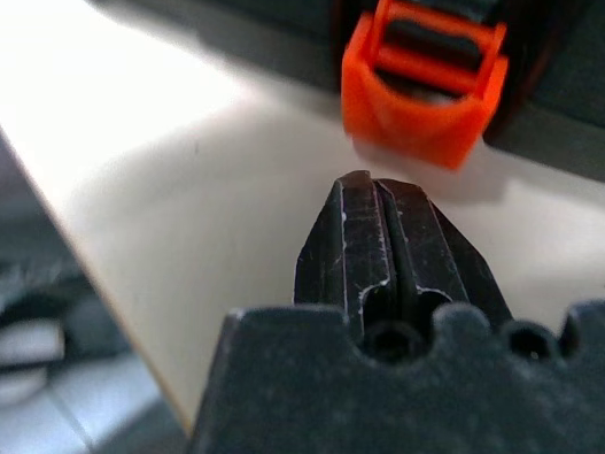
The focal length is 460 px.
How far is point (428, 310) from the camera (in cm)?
6.1
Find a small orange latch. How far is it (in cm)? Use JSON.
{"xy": [432, 132], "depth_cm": 8.5}
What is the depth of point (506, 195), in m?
0.11
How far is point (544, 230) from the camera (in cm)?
10.6
